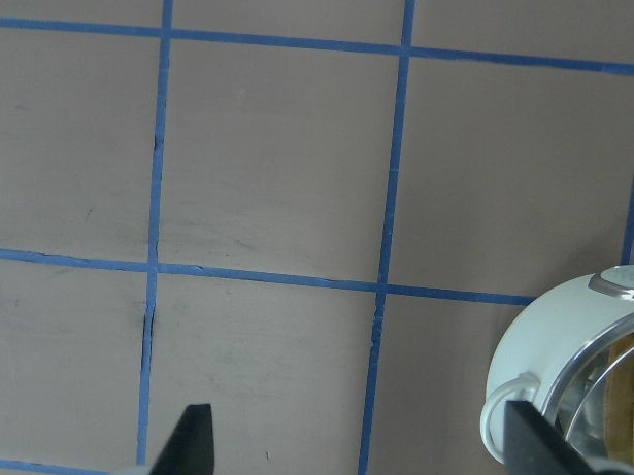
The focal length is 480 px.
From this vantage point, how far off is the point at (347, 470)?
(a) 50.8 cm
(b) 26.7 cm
a
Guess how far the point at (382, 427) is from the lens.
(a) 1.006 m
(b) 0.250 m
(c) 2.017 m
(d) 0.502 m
d
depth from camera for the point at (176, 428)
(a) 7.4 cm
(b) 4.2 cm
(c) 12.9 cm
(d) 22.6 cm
c
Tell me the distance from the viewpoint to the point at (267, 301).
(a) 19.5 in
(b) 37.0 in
a
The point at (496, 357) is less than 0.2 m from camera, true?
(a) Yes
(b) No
b
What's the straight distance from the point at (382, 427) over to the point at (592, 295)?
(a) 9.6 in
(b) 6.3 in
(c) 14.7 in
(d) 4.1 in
a
